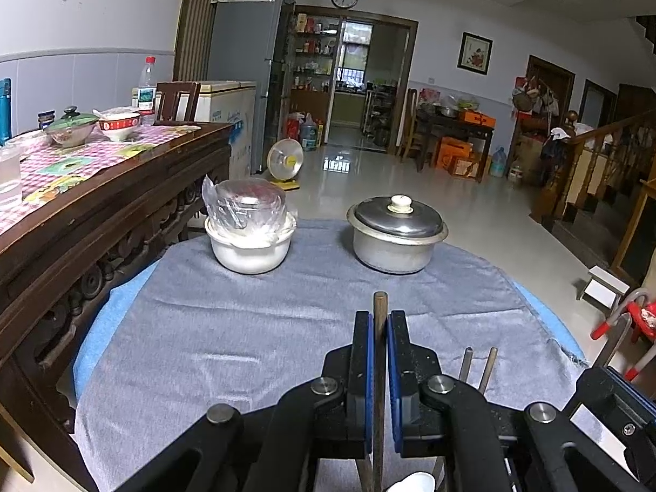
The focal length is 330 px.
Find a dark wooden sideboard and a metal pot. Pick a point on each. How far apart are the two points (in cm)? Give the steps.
Dark wooden sideboard: at (127, 202), depth ≈ 47.1 cm
Metal pot: at (397, 231), depth ≈ 64.4 cm
Gap across the image ≈ 48.9 cm
Depth gap = 64.4 - 47.1 = 17.3 cm
Total distance = sqrt(gap across the image^2 + depth gap^2) = sqrt(48.9^2 + 17.3^2) = 51.9 cm
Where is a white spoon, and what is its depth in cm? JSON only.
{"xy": [415, 489], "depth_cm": 19.0}
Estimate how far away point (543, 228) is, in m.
3.011
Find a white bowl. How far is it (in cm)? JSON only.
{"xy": [244, 260], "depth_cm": 56.8}
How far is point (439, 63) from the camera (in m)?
4.244
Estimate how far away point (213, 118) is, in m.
1.605
